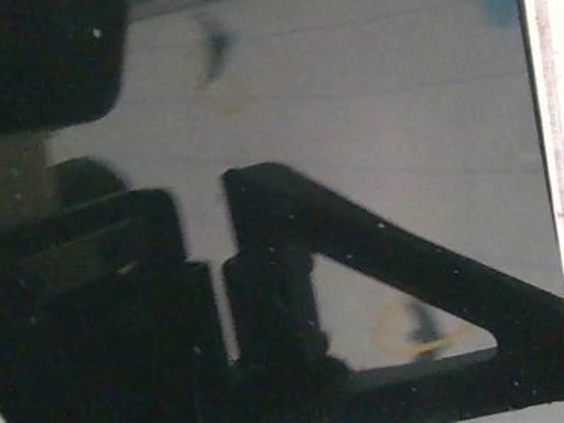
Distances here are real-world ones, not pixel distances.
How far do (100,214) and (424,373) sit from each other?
2.37 inches

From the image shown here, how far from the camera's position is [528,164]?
8.6cm

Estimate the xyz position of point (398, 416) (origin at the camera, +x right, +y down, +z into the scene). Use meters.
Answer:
(0.021, 0.036, 0.109)

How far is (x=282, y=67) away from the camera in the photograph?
0.08m

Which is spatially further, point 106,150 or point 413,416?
point 413,416

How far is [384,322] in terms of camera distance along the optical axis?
3.97 inches

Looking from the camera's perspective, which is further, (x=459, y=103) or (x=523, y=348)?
(x=523, y=348)

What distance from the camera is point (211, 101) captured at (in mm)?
86

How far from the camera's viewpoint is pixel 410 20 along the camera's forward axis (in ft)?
0.25

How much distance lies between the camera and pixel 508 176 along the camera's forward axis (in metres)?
0.09

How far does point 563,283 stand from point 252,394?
0.183 ft

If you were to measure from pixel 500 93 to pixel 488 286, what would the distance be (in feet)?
0.10

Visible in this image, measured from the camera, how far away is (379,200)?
90mm

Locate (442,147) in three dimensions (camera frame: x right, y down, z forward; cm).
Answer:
(2.3, -0.9, 8.5)

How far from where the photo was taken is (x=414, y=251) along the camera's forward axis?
94mm

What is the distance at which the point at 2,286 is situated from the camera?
9.1cm

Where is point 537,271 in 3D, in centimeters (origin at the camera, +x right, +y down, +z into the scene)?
(4.1, 0.9, 9.6)

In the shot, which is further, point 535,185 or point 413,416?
point 413,416

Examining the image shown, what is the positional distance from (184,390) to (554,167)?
0.07 meters

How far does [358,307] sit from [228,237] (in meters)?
0.02
